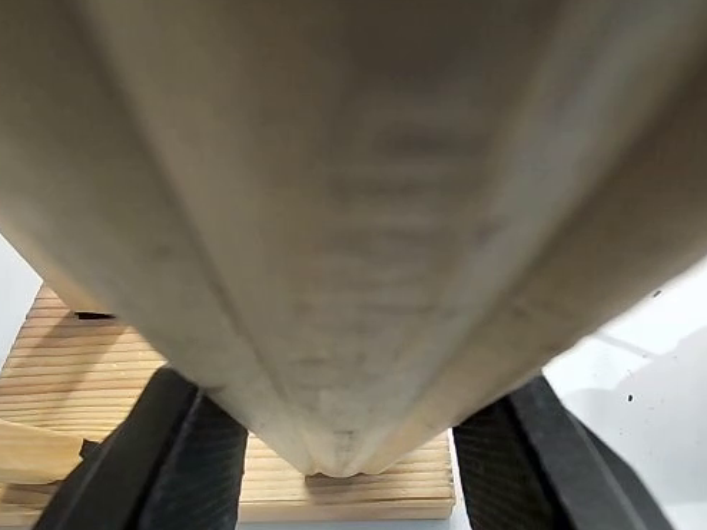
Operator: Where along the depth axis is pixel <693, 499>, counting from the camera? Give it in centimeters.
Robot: About 19 centimeters.
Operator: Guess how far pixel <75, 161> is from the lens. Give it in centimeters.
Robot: Its depth is about 4 centimeters.
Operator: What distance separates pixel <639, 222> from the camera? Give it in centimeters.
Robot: I'd say 4 centimeters.
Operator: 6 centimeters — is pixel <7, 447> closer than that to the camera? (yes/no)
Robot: No.
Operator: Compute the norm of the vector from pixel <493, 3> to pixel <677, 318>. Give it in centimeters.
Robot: Close to 28 centimeters.
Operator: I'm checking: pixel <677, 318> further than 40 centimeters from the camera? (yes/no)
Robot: No.
